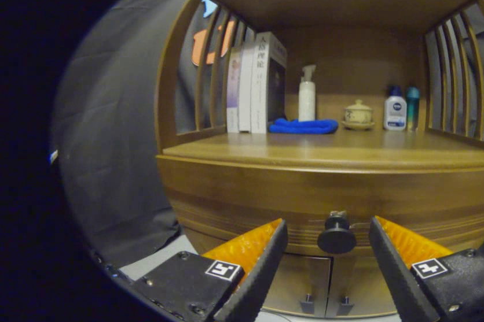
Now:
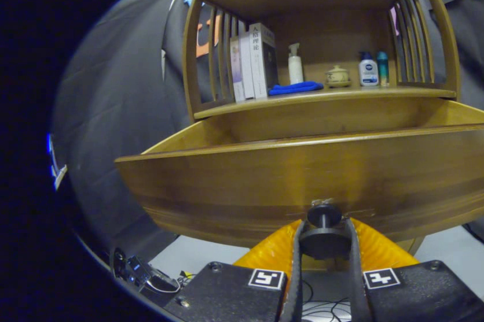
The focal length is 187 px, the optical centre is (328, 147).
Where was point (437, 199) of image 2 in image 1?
[432, 229]
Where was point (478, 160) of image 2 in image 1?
[470, 199]
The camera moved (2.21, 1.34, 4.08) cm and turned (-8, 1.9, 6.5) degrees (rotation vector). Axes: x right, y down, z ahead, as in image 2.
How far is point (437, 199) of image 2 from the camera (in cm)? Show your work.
In image 1: (432, 229)
Lens distortion: too large to triangulate
Estimated depth ≈ 16.0 cm
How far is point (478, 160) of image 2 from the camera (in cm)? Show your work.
In image 1: (470, 199)
Lens distortion: too large to triangulate
Estimated depth ≈ 14.4 cm
